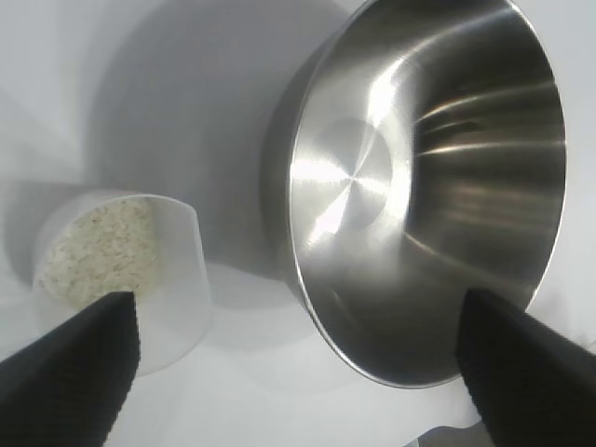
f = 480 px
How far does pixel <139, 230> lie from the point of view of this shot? Close to 24.5 cm.
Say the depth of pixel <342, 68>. Close to 31.8 cm.
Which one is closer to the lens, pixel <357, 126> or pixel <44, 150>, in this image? Pixel <44, 150> is the nearer one.
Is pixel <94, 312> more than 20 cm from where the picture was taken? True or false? false
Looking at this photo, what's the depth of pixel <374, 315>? Approximately 32.1 cm.
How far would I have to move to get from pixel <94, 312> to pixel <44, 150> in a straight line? Straight line: 16.5 cm.
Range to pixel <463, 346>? Somewhere near 12.3 cm.
